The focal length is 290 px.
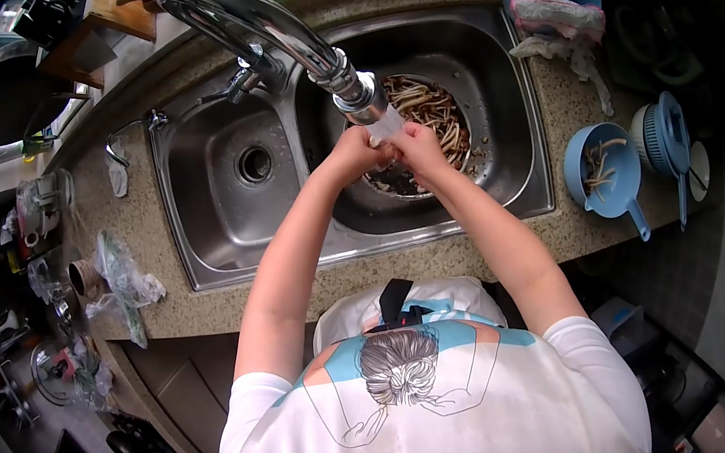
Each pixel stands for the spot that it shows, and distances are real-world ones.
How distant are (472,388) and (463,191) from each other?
0.260 m

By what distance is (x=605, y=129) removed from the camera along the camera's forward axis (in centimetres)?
36.4

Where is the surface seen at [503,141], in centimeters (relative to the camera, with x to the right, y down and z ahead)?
(33.4, -20.9, 61.4)

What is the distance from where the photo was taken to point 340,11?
1.333 ft

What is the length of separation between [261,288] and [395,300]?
0.176 m

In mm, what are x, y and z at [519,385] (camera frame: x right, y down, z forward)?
(116, 119, 169)

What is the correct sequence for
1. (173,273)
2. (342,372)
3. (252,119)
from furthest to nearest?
(252,119)
(173,273)
(342,372)

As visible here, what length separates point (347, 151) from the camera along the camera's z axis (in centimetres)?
38.4

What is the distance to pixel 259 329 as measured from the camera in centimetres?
29.3

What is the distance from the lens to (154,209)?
51.4 cm

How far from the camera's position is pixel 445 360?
0.202m

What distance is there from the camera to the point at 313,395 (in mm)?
194

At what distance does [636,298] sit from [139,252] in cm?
185.2

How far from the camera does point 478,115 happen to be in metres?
0.613

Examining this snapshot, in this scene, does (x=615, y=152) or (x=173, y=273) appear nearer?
(x=615, y=152)

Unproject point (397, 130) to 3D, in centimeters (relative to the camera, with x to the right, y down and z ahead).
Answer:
(5.3, -15.1, 43.2)

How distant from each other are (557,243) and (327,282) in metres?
0.448

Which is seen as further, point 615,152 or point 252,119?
point 252,119

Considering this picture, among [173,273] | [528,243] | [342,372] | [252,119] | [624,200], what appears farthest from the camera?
[252,119]

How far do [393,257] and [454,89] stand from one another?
1.438 ft

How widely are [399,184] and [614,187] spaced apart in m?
0.442

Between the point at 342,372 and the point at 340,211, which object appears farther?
the point at 340,211

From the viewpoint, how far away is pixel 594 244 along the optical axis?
0.455 meters
